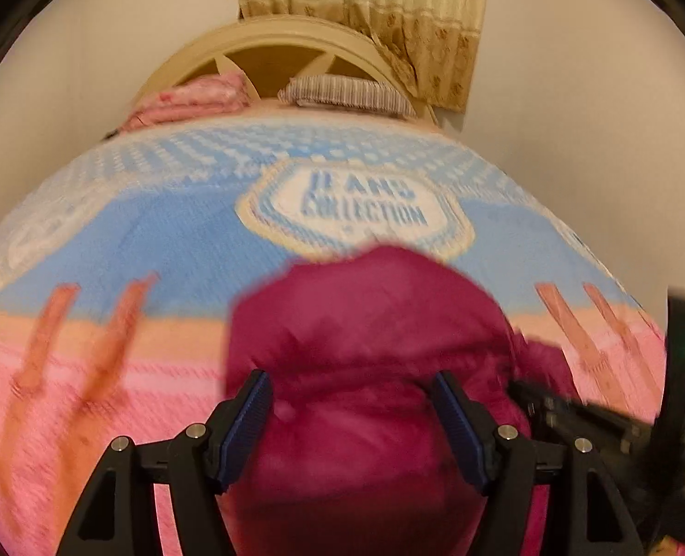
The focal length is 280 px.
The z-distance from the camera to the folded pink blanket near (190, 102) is 89.6 cm.
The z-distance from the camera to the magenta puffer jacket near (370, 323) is 12.7 cm.
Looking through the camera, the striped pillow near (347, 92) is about 109.3 cm away.
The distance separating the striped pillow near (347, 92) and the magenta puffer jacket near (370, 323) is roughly 129.7 cm.
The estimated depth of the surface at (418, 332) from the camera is 12.5 cm.
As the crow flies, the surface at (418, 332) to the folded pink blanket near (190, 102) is 128.1 cm.
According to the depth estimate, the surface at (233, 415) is 7.9 cm from the camera.
